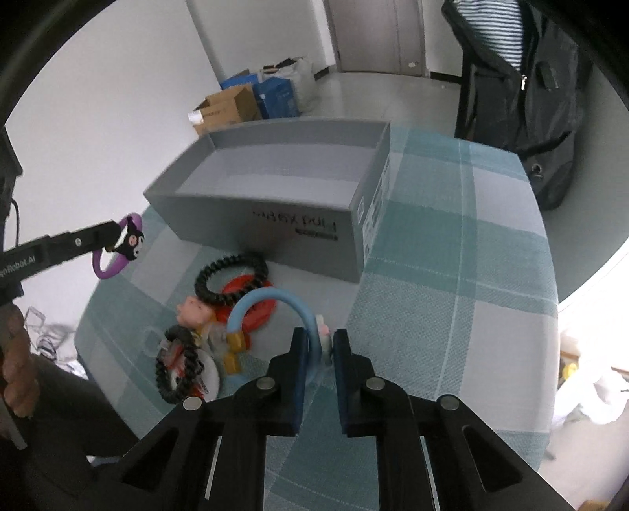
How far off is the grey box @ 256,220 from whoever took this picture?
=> The z-distance from the camera to the grey box @ 256,220 is 13.1 centimeters.
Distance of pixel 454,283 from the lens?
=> The estimated depth of pixel 454,283 from the camera is 13.7 centimeters.
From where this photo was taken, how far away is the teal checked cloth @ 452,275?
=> The teal checked cloth @ 452,275 lies at roughly 14.0 centimeters from the camera.
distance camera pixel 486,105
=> The distance between the lens and pixel 486,105 is 22.5 centimeters.
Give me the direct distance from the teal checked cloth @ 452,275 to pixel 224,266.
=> The real-world distance between the teal checked cloth @ 452,275 and pixel 224,266 is approximately 15.9 centimeters.
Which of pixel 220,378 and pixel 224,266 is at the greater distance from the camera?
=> Between pixel 220,378 and pixel 224,266, the greater distance from the camera belongs to pixel 224,266.
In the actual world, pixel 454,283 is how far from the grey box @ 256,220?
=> In the real scene, pixel 454,283 and the grey box @ 256,220 are separated by 12.6 centimeters, point to point.
